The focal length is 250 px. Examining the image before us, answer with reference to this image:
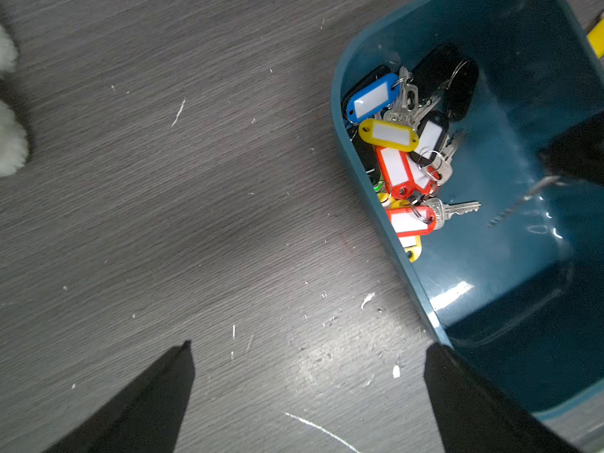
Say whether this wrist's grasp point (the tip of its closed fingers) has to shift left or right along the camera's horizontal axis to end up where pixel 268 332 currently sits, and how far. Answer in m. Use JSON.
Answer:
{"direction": "left", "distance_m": 0.028}

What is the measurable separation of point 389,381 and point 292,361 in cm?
8.3

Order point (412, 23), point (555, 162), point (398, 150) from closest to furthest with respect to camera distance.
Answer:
point (555, 162), point (412, 23), point (398, 150)

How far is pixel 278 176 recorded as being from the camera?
210mm

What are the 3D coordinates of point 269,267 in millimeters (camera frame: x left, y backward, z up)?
(27, -210, -31)

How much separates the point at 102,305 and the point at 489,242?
0.323 metres

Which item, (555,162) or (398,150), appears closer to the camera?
(555,162)

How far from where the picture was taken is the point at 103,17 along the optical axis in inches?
8.08

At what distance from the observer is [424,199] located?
0.678 ft

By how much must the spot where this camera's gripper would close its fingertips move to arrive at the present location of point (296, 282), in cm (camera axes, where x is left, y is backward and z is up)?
(0.5, -11.4, 0.5)

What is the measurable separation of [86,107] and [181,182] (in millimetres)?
96

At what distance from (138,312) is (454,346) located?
0.254 metres

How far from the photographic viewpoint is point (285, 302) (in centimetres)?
21.1

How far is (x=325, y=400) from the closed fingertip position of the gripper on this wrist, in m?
0.145

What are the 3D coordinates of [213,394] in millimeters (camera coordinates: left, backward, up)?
(72, -208, -127)

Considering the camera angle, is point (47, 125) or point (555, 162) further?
point (47, 125)

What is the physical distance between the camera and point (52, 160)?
8.02 inches

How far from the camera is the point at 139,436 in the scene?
7.1 centimetres

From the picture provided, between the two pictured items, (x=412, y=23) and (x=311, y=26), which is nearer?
(x=412, y=23)

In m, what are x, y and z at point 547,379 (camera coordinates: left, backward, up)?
(-0.156, -0.162, -0.091)

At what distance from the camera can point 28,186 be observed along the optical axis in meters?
0.203

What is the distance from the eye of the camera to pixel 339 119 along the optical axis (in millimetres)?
147

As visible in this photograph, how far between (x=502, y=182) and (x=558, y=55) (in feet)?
0.287

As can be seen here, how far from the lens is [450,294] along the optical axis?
21.3cm

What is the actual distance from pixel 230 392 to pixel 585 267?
30.1cm

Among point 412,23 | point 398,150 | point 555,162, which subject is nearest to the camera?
point 555,162

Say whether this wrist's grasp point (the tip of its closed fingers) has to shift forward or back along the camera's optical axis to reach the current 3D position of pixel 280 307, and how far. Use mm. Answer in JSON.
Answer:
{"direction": "forward", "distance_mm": 114}
